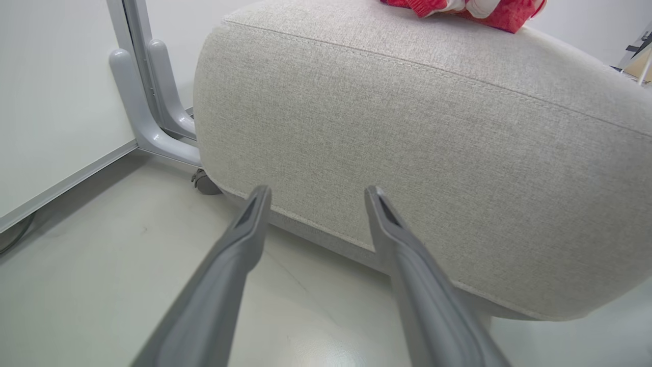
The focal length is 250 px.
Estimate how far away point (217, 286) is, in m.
0.065
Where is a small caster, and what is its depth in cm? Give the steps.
Position in the image: (205, 187)
Endpoints: (195, 173), (213, 195)
Apparent size = sqrt((213 - 195)**2 + (195 - 173)**2) = 28 px
Real size ~ 5.4 cm
Distance from the camera = focal length * real size / apparent size = 250 * 5.4 / 28 = 48.2 cm
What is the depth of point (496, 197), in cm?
21.7
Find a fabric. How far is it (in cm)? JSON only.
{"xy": [499, 140], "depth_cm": 20.1}
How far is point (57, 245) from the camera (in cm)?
37.7
